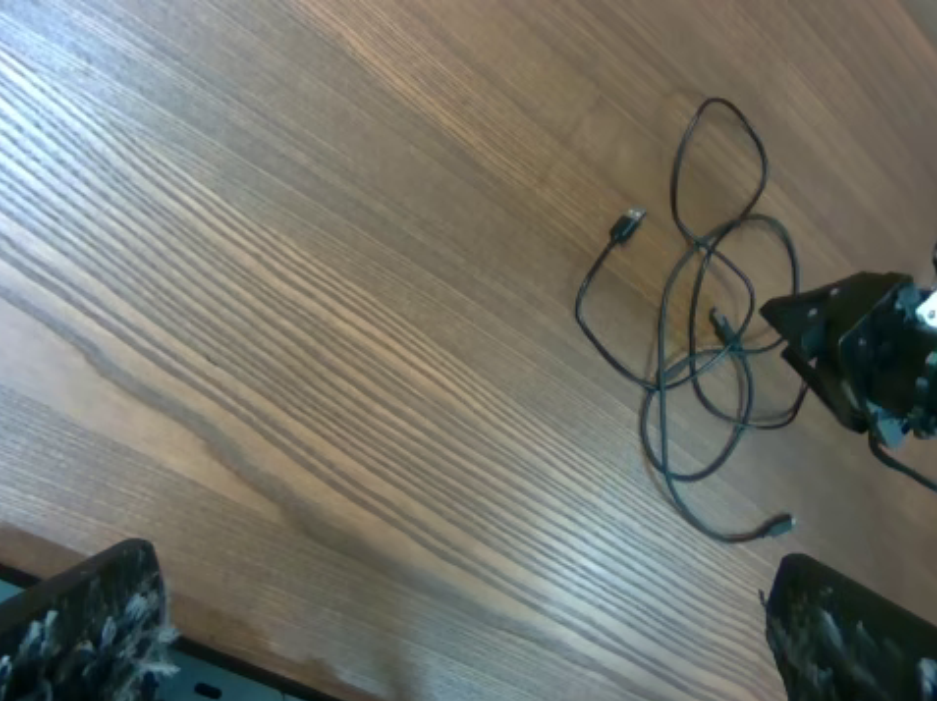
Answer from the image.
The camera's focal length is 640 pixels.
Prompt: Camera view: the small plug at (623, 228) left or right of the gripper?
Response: right

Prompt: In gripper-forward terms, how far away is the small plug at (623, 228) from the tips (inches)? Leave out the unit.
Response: 15.7

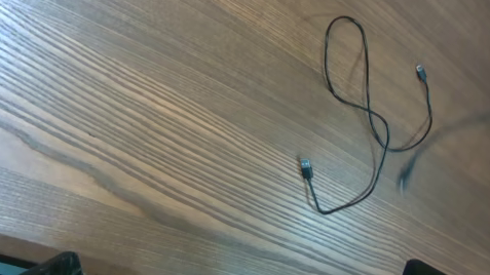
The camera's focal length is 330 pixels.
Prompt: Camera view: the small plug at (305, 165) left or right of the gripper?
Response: right

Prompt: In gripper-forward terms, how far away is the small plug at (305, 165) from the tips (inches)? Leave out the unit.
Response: 13.5

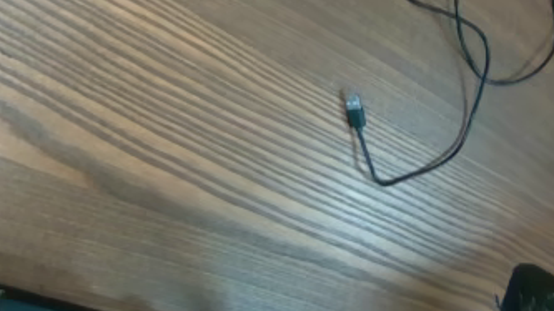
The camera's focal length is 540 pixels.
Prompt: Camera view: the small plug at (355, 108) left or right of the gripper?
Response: right

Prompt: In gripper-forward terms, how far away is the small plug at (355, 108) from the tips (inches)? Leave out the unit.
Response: 13.5

